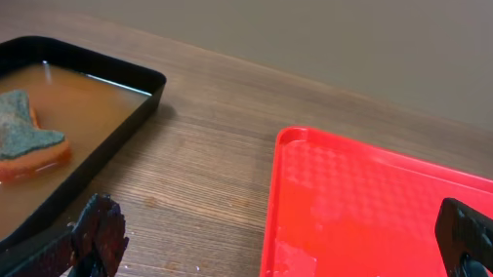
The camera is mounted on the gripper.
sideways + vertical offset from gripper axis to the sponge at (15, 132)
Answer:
The gripper should go 0.223 meters left and 0.065 meters down.
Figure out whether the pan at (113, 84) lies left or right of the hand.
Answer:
Hmm, left.
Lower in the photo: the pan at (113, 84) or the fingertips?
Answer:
In the photo, the fingertips appear lower than the pan at (113, 84).
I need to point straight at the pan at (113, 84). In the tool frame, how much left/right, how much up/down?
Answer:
The alignment correction needed for the pan at (113, 84) in the gripper's own frame is 0.215 meters left and 0.083 meters down.
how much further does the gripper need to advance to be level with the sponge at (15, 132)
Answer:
Around 0.156 meters to go.
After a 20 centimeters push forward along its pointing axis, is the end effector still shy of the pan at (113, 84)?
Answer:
yes
